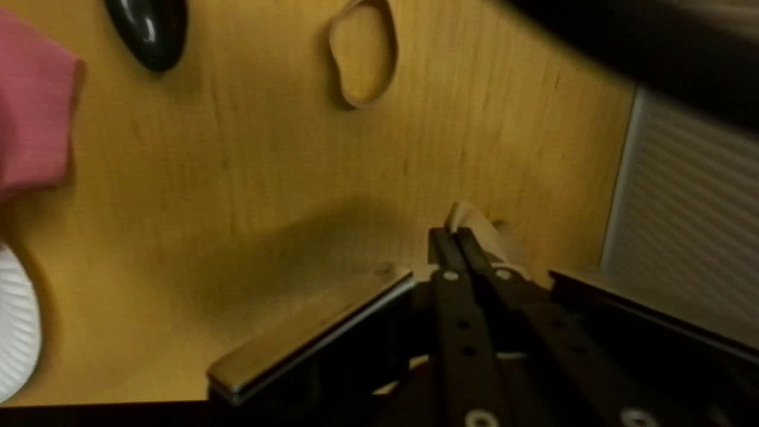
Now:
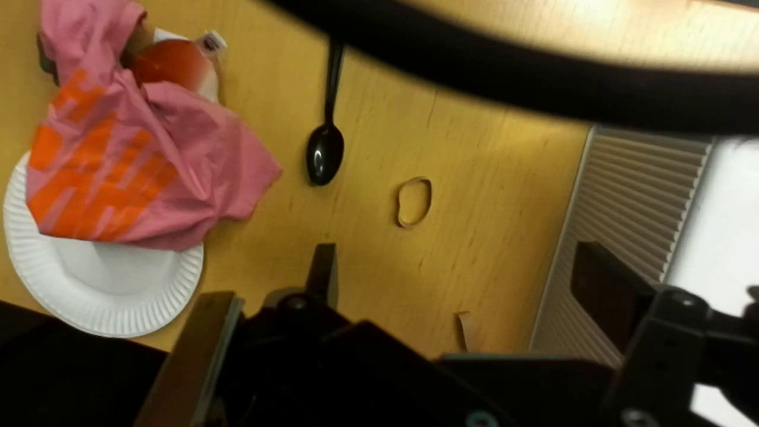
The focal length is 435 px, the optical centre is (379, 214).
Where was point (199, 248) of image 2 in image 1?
[8, 251]
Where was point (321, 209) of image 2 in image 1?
[194, 119]
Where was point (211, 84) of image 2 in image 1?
out of view
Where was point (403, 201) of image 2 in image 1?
[343, 58]
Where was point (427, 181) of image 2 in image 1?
[378, 2]
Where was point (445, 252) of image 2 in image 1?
[443, 133]
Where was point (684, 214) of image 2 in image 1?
out of view
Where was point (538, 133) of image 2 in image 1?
out of view
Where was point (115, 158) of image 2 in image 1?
out of view
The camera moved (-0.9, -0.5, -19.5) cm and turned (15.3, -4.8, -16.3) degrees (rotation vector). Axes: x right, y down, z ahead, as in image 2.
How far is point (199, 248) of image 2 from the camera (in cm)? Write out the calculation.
Same point in image 1: (8, 251)
Lens distortion: small
Corrected for the turn = (8, 251) rotated by (-15.3, 4.8, 16.3) degrees = (47, 266)
Shift in x = 47 - 199 = -152 px
Pixels from centre = 47 - 379 = -332 px
Depth = (focal length · move right - pixels from centre · move ahead) / shift = (435 · (-0.9) - (-332) · (-19.5)) / (-152) = (-391.5 - 6474) / (-152) = -6865.5 / (-152) = 45.2 cm
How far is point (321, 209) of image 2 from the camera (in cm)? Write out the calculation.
Same point in image 1: (194, 119)
Lens distortion: small
Corrected for the turn = (194, 119) rotated by (-15.3, 4.8, 16.3) degrees = (257, 196)
Shift in x = 257 - 321 = -64 px
Pixels from centre = 257 - 379 = -122 px
Depth = (focal length · move right - pixels from centre · move ahead) / shift = (435 · (-0.9) - (-122) · (-19.5)) / (-64) = (-391.5 - 2379) / (-64) = -2770.5 / (-64) = 43.3 cm
